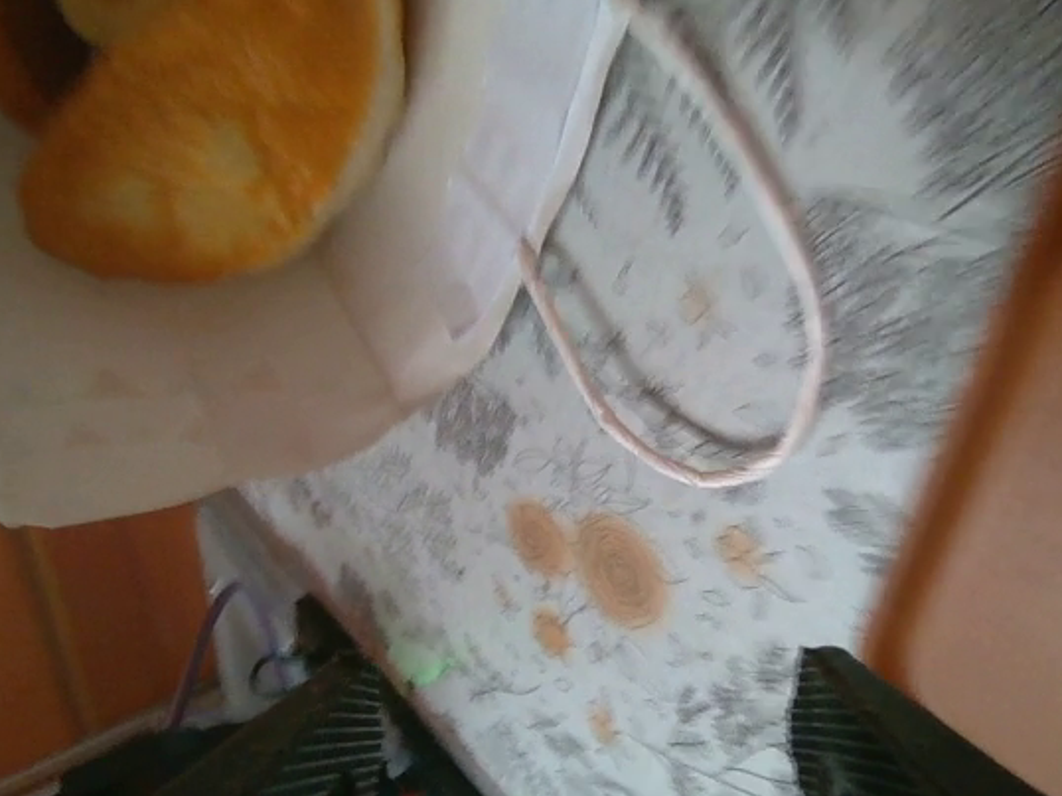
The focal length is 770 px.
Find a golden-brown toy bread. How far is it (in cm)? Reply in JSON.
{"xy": [214, 131], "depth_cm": 21.3}
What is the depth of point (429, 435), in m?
0.313
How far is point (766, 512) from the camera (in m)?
0.194
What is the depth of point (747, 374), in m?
0.188
